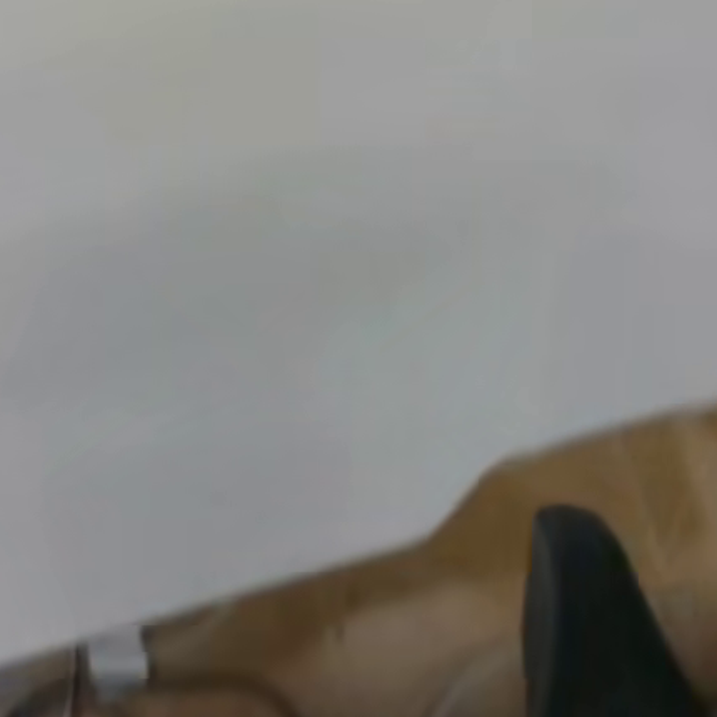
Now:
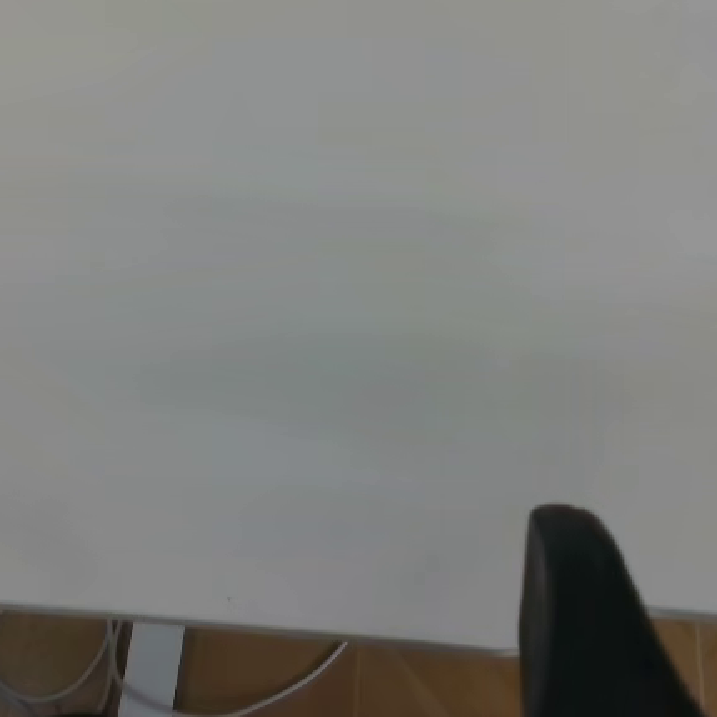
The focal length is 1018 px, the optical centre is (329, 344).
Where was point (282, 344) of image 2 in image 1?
[85, 301]
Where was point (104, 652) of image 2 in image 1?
hidden
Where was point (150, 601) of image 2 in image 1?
[43, 617]
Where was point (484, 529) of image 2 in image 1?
[350, 421]
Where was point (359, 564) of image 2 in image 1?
[240, 501]
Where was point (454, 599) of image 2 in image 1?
[343, 501]
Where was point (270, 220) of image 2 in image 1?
[24, 169]
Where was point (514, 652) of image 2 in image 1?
[416, 528]
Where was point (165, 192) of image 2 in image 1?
out of view
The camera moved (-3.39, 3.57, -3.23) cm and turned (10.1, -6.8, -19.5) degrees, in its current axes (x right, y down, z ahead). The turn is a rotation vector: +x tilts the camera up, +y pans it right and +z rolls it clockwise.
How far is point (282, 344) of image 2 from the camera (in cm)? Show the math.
Same point in image 1: (85, 301)
Lens distortion: small
Corrected for the turn = (85, 301) rotated by (-10.1, 6.8, 19.5) degrees = (205, 419)
Parallax in x = 205 - 282 = -77 px
Pixels from centre = 205 - 329 = -124 px
Depth = (focal length * move right - pixels from centre * move ahead) / parallax = (1018 * (-3.39) - (-124) * (-3.23)) / (-77) = (-3451.02 - 400.52) / (-77) = -3851.54 / (-77) = 50.0 cm
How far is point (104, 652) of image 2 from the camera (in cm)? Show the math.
Same point in image 1: hidden, so can't triangulate
Estimated depth ~ 116.8 cm
